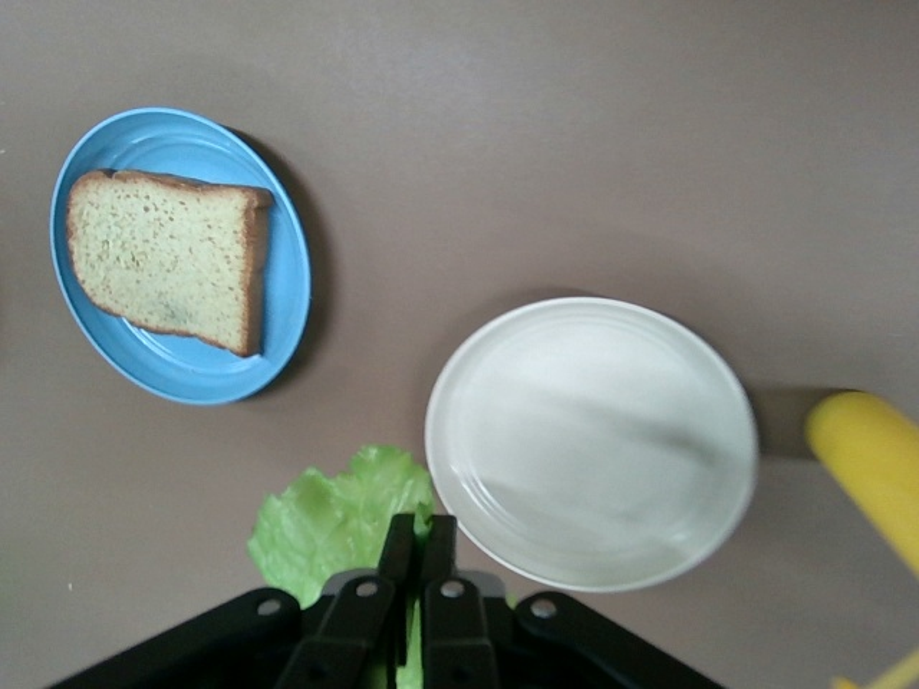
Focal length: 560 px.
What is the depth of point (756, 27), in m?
0.287
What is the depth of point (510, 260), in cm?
34.8
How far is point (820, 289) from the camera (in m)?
0.312
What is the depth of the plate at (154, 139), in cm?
36.2
